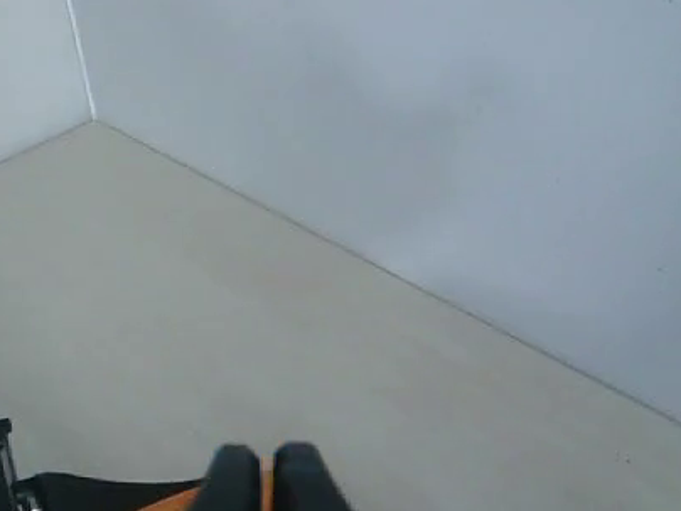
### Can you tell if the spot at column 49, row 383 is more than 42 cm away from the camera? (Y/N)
Y

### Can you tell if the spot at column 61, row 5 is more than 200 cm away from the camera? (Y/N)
N

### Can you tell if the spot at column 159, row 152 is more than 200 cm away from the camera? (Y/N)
N

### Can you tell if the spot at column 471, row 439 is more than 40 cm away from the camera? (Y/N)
Y

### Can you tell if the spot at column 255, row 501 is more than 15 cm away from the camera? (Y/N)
N

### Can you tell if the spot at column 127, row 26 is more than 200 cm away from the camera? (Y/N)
N

